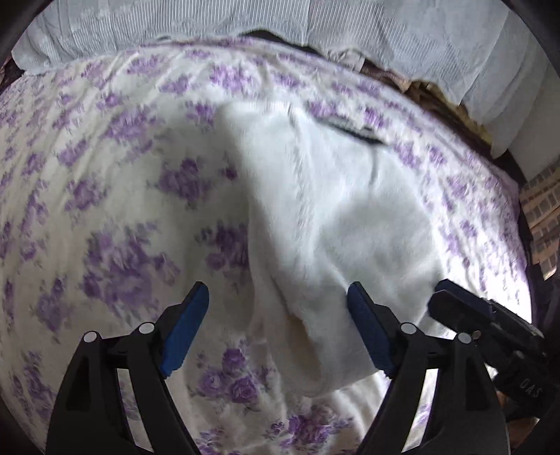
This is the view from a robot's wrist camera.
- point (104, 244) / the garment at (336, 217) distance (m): 0.170
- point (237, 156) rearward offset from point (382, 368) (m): 0.063
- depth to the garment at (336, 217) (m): 0.141
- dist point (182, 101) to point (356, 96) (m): 0.281
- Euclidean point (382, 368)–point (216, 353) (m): 0.110
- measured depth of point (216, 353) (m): 0.128
